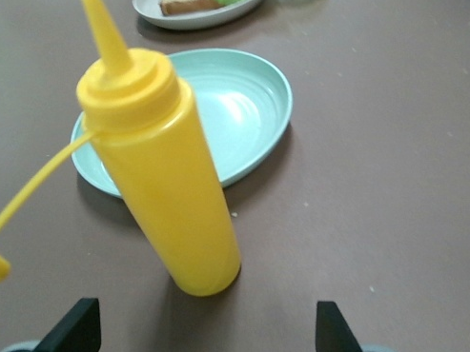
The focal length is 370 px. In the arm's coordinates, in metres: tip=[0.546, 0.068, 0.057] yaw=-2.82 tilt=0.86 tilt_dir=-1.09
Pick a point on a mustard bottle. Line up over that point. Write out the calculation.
Mustard bottle: at (141, 123)
Where the gripper would land: (236, 350)
Offset right in the picture: about -0.009 m
Offset up in the picture: about 0.038 m
Picture right, in the arm's axes = (cos(yaw), sin(yaw)) = (cos(-2.82), sin(-2.82)) = (-0.949, -0.316)
Picture up, in the arm's axes = (-sin(yaw), cos(yaw)) = (0.316, -0.949)
Move = offset right * picture right + offset up * picture up = -0.009 * (-0.949, -0.316) + 0.038 * (0.316, -0.949) = (0.021, -0.033) m
New position = tip + move = (0.546, 0.068) + (0.021, -0.033) = (0.567, 0.035) m
Length of the move = sqrt(0.021^2 + (-0.033)^2) = 0.039 m
Already lined up (within 0.02 m)? 0.039 >= 0.02, so no
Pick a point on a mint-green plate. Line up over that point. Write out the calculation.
Mint-green plate: at (245, 96)
Where the gripper would land: (236, 350)
Offset right in the picture: about 0.013 m
Offset up in the picture: about 0.229 m
Picture right, in the arm's axes = (cos(yaw), sin(yaw)) = (cos(-2.82), sin(-2.82)) = (-0.949, -0.316)
Picture up, in the arm's axes = (-sin(yaw), cos(yaw)) = (0.316, -0.949)
Move = offset right * picture right + offset up * picture up = 0.013 * (-0.949, -0.316) + 0.229 * (0.316, -0.949) = (0.060, -0.221) m
New position = tip + move = (0.546, 0.068) + (0.060, -0.221) = (0.606, -0.153) m
Length of the move = sqrt(0.060^2 + (-0.221)^2) = 0.229 m
Already lined up (within 0.02 m)? 0.229 >= 0.02, so no
